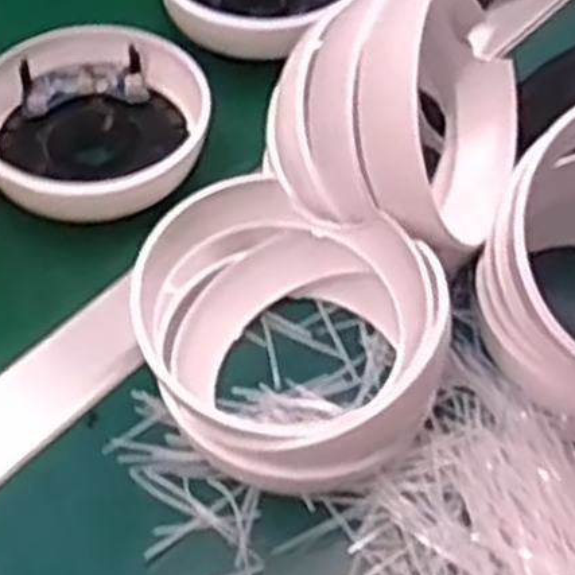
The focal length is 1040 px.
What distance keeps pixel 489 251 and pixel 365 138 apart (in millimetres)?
84

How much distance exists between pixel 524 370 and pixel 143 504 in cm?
17.6

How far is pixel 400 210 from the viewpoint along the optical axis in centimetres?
43.1

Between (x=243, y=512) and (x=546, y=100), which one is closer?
(x=243, y=512)

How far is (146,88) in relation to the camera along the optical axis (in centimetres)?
55.1

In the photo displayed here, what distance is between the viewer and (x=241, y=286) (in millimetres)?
473

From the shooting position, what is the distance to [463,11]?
48.8cm

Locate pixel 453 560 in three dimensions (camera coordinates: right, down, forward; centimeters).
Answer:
(6.5, 10.7, 41.0)

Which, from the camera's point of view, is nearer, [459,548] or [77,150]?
[459,548]

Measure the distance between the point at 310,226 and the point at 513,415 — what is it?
0.12 m

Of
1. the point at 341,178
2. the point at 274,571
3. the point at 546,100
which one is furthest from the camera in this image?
the point at 546,100

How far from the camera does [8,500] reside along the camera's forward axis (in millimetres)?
414

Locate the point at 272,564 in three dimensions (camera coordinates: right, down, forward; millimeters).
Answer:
(-6, 109, 406)

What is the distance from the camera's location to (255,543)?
411 millimetres

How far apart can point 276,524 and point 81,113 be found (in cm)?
23.9

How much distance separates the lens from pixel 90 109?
0.53 m

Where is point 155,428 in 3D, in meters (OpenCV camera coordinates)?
(-0.057, 0.061, 0.442)

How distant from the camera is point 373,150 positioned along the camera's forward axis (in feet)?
1.39

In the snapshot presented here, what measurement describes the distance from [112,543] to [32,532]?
3.3 centimetres

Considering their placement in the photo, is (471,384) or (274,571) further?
(471,384)

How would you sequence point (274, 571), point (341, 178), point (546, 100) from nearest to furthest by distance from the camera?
point (274, 571) → point (341, 178) → point (546, 100)

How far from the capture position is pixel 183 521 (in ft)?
1.36

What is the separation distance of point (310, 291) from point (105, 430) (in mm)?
118
